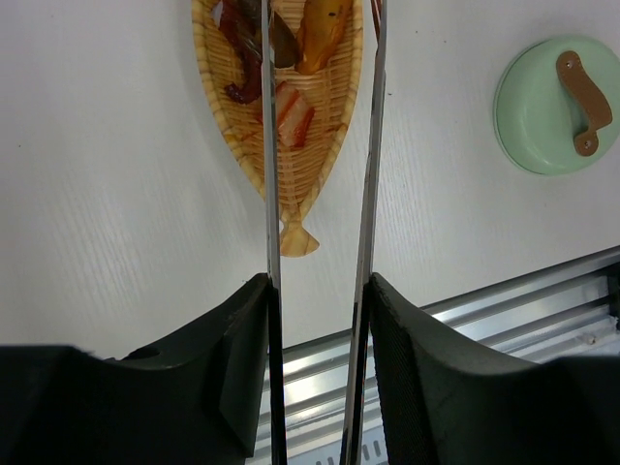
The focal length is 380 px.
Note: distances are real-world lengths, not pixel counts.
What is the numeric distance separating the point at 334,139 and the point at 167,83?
4.80 inches

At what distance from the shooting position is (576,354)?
1.201 feet

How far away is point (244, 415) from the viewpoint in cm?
10.0

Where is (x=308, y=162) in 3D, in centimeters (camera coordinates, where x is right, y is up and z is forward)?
(-0.4, 4.8, 25.9)

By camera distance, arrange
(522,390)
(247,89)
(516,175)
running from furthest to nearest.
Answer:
(516,175)
(247,89)
(522,390)

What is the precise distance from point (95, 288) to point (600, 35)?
44.8 centimetres

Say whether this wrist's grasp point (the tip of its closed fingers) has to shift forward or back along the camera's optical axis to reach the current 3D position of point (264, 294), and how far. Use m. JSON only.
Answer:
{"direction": "back", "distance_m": 0.020}

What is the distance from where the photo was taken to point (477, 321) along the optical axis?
0.342 metres

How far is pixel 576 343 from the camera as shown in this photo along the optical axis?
1.204 feet

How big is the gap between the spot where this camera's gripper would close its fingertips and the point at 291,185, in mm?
120

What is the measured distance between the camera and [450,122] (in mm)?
301

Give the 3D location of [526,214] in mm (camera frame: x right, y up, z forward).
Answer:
(186, 16, 330)

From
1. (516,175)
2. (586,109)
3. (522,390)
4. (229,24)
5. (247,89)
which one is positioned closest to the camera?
(522,390)

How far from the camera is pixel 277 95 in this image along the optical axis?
25.6 centimetres

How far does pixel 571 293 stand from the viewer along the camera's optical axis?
355mm

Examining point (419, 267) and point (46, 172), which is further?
point (419, 267)

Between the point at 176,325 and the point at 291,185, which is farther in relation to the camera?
the point at 176,325

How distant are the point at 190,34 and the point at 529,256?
330 mm

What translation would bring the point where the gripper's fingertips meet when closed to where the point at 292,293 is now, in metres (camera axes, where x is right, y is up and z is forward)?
(-0.019, -0.029, 0.156)

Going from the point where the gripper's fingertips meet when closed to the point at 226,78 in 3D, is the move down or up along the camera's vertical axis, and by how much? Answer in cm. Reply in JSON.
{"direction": "up", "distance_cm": 12.0}

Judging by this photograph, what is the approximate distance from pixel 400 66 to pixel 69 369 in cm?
29.8

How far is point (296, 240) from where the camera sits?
240 mm

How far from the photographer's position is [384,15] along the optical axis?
0.275m

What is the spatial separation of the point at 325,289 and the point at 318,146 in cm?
11.7

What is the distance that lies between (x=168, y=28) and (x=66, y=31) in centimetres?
6.3

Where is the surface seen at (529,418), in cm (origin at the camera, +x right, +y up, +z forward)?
(2.3, -2.0, 4.0)

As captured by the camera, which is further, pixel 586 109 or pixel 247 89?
pixel 586 109
